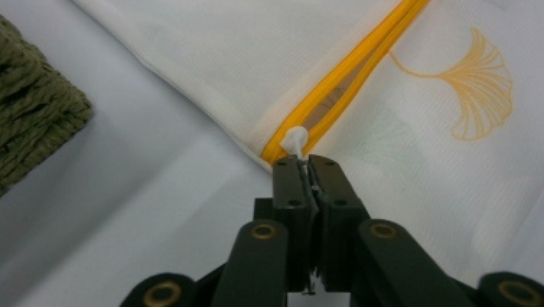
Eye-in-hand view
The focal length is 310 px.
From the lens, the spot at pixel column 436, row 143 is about 12.9 cm away.
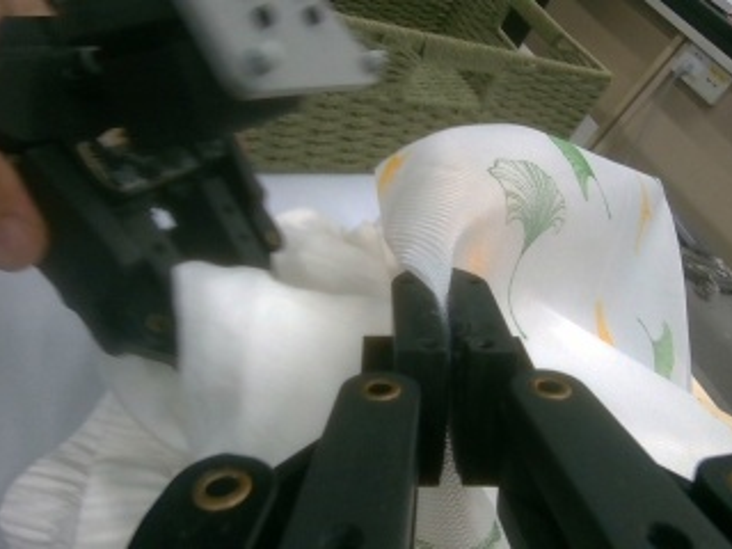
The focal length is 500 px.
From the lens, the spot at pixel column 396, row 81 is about 35.8 cm away.
